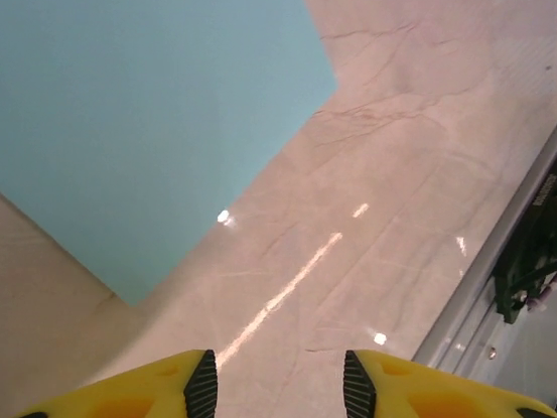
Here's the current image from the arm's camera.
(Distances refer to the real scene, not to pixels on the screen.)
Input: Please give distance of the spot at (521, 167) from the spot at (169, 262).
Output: Taking depth into account, the spot at (521, 167) and the spot at (169, 262) are 28.9 cm apart.
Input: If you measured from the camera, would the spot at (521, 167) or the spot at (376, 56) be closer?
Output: Of the spot at (521, 167) and the spot at (376, 56), the lower depth value goes to the spot at (376, 56).
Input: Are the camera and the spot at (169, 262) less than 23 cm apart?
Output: yes
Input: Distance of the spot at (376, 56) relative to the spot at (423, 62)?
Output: The spot at (376, 56) lies at a distance from the spot at (423, 62) of about 3.7 cm.
